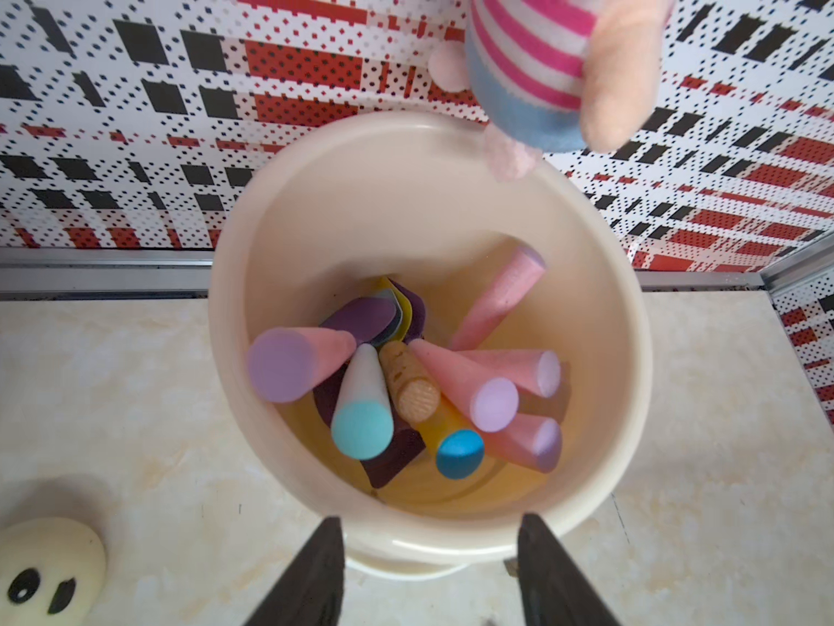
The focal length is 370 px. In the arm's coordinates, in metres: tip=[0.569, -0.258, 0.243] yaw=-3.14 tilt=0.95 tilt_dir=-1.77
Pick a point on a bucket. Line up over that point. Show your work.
Bucket: at (240, 353)
Going straight down, the gripper lands at: (397, 530)
Gap right in the picture ≈ -0.064 m
Gap up in the picture ≈ 0.057 m
Picture right, in the arm's axes = (cos(yaw), sin(yaw)) = (cos(-3.14), sin(-3.14)) = (-1.000, -0.002)
Picture up, in the arm's axes = (-sin(yaw), cos(yaw)) = (0.002, -1.000)
Move = gap right · picture right + gap up · picture up = -0.064 · (-1.000, -0.002) + 0.057 · (0.002, -1.000) = (0.064, -0.057) m
New position = tip + move = (0.569, -0.258) + (0.064, -0.057) = (0.633, -0.315) m
Distance to move = √(0.064² + (-0.057)²) = 0.086 m
Lined up already (within 0.02 m)? 0.086 ≥ 0.02, so no
